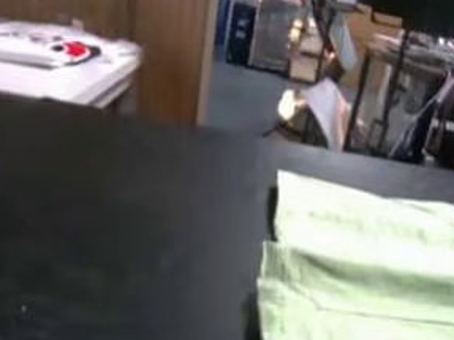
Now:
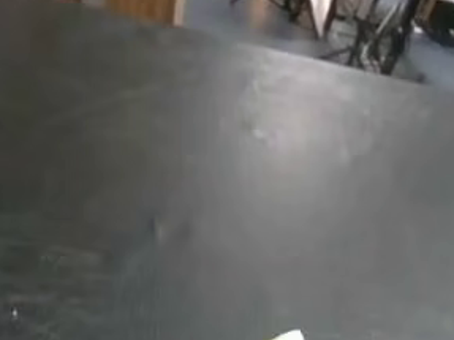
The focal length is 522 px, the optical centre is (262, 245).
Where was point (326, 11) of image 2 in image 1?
[341, 144]
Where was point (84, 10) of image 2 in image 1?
[111, 112]
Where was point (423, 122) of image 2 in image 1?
[420, 190]
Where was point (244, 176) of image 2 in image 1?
[247, 223]
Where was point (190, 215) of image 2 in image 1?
[194, 248]
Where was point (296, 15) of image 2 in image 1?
hidden
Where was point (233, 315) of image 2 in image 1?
[230, 320]
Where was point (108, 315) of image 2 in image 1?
[110, 315]
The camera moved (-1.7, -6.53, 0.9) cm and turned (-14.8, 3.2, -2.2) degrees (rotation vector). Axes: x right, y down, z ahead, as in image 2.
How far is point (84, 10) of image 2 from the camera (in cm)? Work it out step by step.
Match in image 1: (111, 112)
Lens distortion: small
Corrected for the turn = (111, 112) rotated by (14.8, -3.2, 2.2) degrees = (68, -57)
Shift in y = -57 − 10 = -67 px
Pixels from centre = -57 − 245 = -302 px
Depth = (focal length × move down − pixels from centre × move ahead) ÷ shift = (522 × (-6.53) − (-302) × 0.9) ÷ (-67) = (-3408.66 − (-271.8)) ÷ (-67) = -3136.86 ÷ (-67) = 46.8 cm
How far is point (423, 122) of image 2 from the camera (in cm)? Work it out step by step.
Match in image 1: (420, 190)
Lens distortion: small
Corrected for the turn = (420, 190) rotated by (14.8, -3.2, 2.2) degrees = (402, 55)
Shift in y = 55 − 122 = -67 px
Pixels from centre = 55 − 245 = -190 px
Depth = (focal length × move down − pixels from centre × move ahead) ÷ shift = (522 × (-6.53) − (-190) × 0.9) ÷ (-67) = (-3408.66 − (-171)) ÷ (-67) = -3237.66 ÷ (-67) = 48.3 cm
